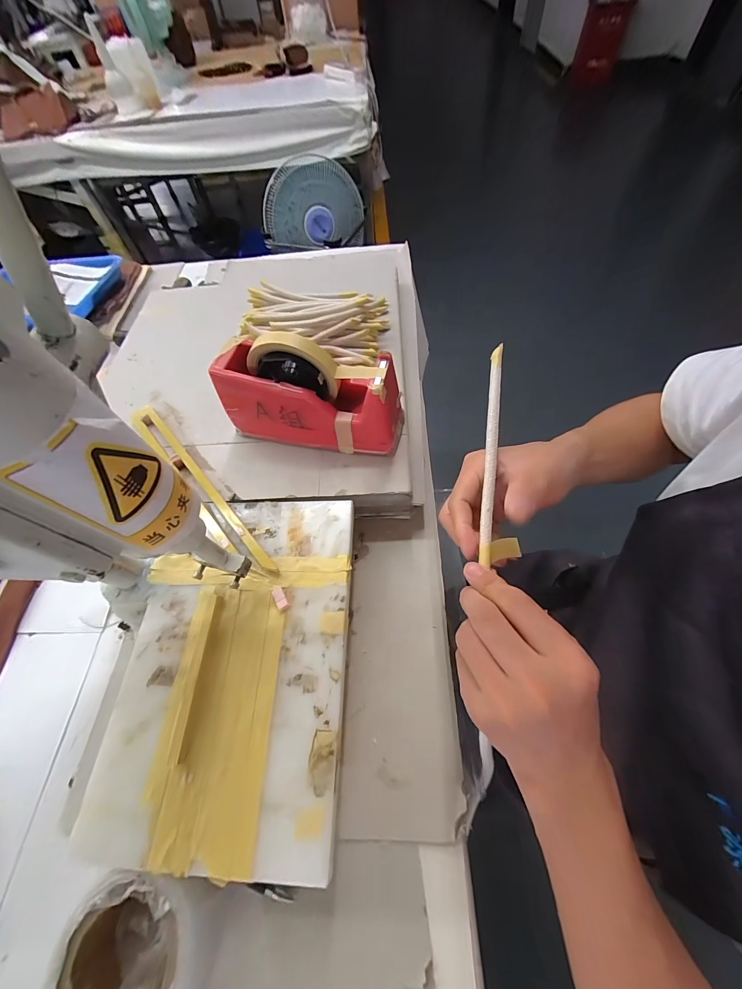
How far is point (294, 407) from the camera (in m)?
0.34
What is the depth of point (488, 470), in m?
0.28
